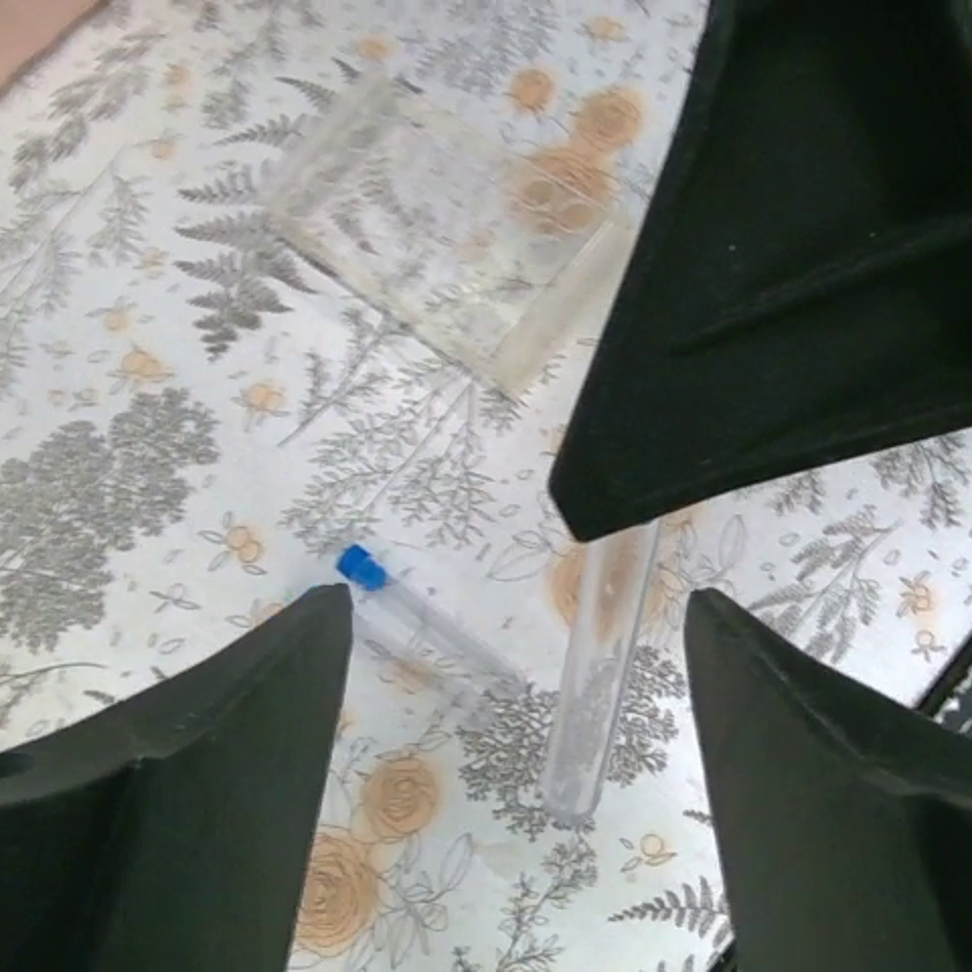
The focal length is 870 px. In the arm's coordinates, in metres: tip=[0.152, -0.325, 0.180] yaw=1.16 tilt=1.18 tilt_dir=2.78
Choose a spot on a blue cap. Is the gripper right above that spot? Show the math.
Blue cap: pixel (365, 565)
Spot straight below the gripper: (574, 693)
Offset right in the image ≈ -0.078 m
Offset up in the image ≈ 0.046 m
Image right, in the arm's axes = (cos(yaw), sin(yaw)) = (cos(1.16), sin(1.16)) = (0.399, 0.917)
Image up, in the arm's axes = (-sin(yaw), cos(yaw)) = (-0.917, 0.399)
Move = offset right * image right + offset up * image up = -0.078 * (0.399, 0.917) + 0.046 * (-0.917, 0.399) = (-0.073, -0.053) m
Target = tip + move = (0.152, -0.325) + (-0.073, -0.053) = (0.079, -0.378) m
Length of the move = sqrt((-0.073)^2 + (-0.053)^2) = 0.090 m
Lined up (within 0.02 m)? 0.090 >= 0.02, so no
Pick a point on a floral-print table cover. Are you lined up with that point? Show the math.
Floral-print table cover: pixel (59, 420)
Spot straight below the gripper: (574, 693)
Offset right in the image ≈ -0.219 m
Offset up in the image ≈ 0.114 m
Image right, in the arm's axes = (cos(yaw), sin(yaw)) = (cos(1.16), sin(1.16)) = (0.399, 0.917)
Image up, in the arm's axes = (-sin(yaw), cos(yaw)) = (-0.917, 0.399)
Move = offset right * image right + offset up * image up = -0.219 * (0.399, 0.917) + 0.114 * (-0.917, 0.399) = (-0.192, -0.155) m
Target = tip + move = (0.152, -0.325) + (-0.192, -0.155) = (-0.040, -0.480) m
Length of the move = sqrt((-0.192)^2 + (-0.155)^2) = 0.247 m
Lined up (within 0.02 m)? 0.247 >= 0.02, so no
